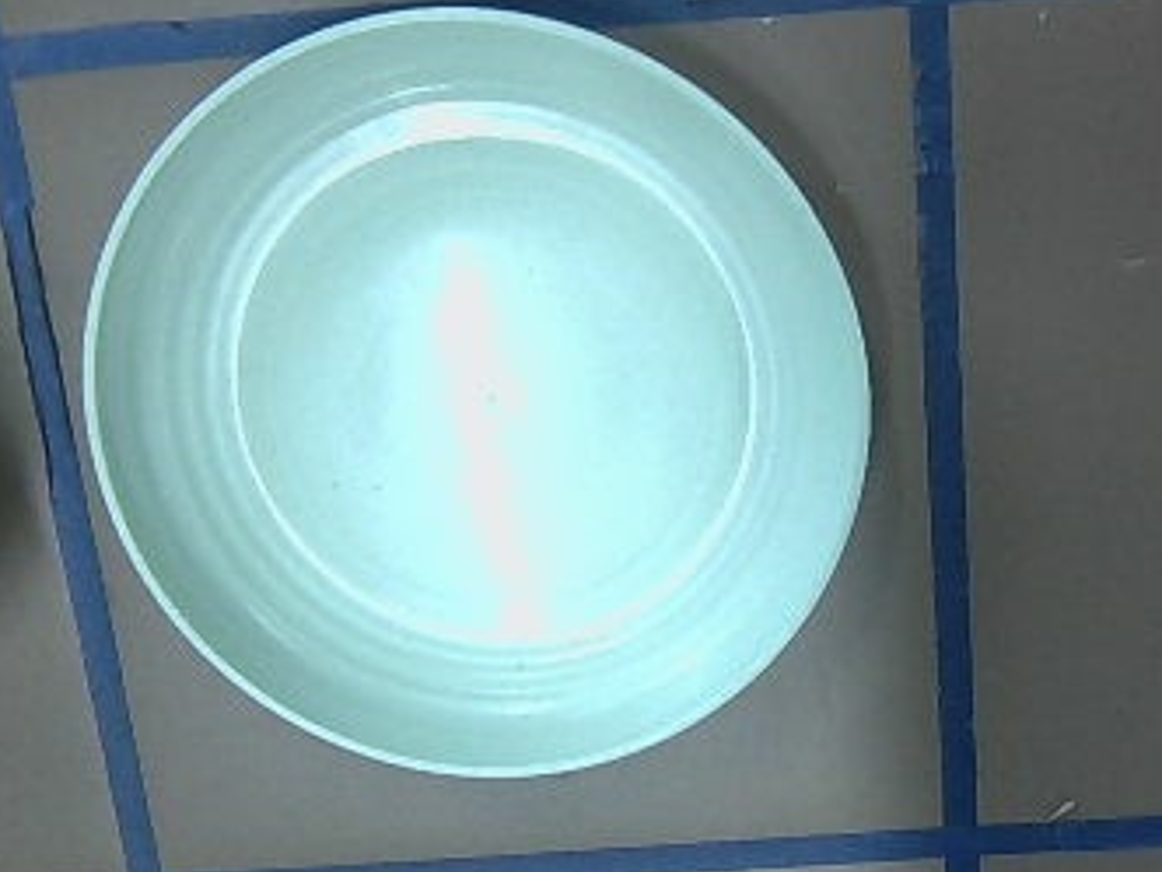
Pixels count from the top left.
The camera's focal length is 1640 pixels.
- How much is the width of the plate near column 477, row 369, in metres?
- Probably around 0.197 metres.
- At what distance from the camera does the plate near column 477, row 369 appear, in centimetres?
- Around 42.6 centimetres.
